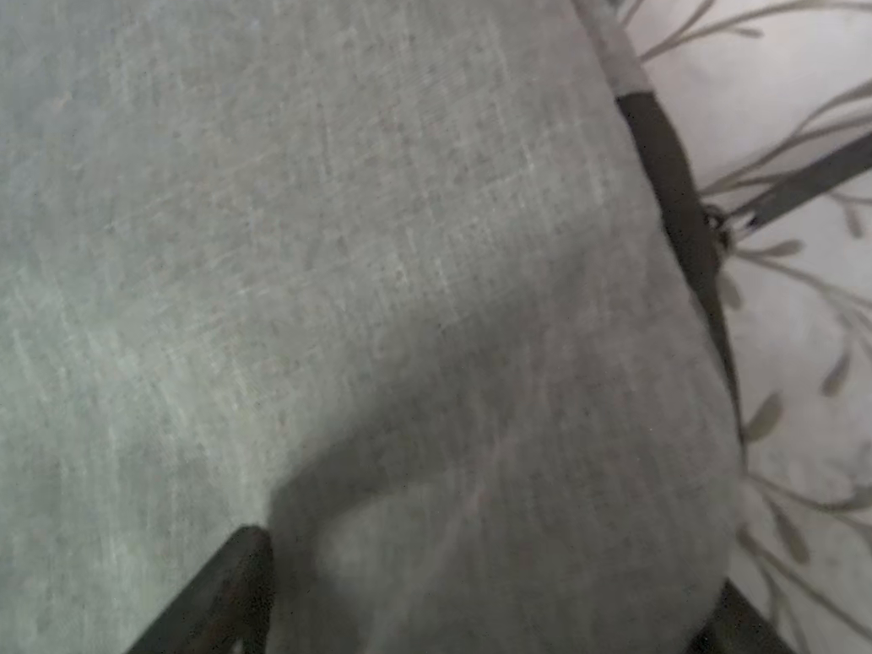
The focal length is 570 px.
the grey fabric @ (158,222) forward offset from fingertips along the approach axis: 1.3 inches
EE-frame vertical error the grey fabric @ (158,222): up 1.7 inches
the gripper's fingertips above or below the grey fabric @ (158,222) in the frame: below
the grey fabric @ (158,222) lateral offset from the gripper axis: left 2.2 inches
